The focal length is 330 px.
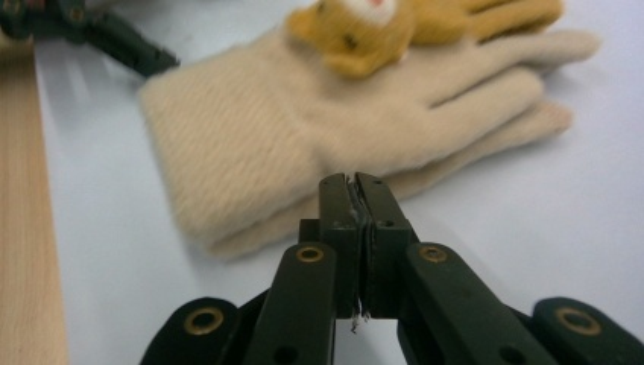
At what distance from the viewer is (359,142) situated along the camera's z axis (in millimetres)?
116

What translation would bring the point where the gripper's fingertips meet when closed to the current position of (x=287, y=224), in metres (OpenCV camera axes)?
(-0.021, 0.009, 0.011)

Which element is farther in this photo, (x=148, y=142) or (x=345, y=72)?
(x=148, y=142)

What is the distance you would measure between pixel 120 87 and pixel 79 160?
52 millimetres

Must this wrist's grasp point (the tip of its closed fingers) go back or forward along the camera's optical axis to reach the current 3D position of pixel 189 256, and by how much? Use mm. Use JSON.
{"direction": "forward", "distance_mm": 25}

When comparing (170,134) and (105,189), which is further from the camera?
(105,189)

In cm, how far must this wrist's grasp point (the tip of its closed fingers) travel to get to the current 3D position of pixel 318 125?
3.0

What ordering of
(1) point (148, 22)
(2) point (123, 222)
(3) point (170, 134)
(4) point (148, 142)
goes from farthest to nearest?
(1) point (148, 22) > (4) point (148, 142) > (2) point (123, 222) > (3) point (170, 134)

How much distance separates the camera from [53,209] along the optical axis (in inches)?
6.09

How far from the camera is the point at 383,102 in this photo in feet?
0.41

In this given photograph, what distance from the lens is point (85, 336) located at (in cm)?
12.4

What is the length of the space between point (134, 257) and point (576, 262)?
174mm

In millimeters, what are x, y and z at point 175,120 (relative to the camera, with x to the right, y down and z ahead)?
(-55, -23, 124)

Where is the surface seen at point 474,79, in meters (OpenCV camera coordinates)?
(0.064, -0.042, 0.137)

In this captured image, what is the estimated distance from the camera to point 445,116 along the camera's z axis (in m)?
0.13

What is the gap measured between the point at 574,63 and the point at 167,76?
0.20 meters

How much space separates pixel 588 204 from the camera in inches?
5.15

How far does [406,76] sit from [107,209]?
14.5cm

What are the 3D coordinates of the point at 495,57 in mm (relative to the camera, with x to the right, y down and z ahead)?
(74, -53, 139)

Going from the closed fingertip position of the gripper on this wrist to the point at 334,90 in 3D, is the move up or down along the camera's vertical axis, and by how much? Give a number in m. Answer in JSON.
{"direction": "up", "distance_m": 0.042}

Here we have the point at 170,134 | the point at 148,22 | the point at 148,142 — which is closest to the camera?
the point at 170,134

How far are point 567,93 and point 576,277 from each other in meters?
0.09

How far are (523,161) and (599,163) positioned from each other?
0.100 feet

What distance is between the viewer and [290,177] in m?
0.12

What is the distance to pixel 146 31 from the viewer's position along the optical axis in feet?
0.72

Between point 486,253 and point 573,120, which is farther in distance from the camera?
point 573,120

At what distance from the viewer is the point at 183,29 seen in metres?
0.22
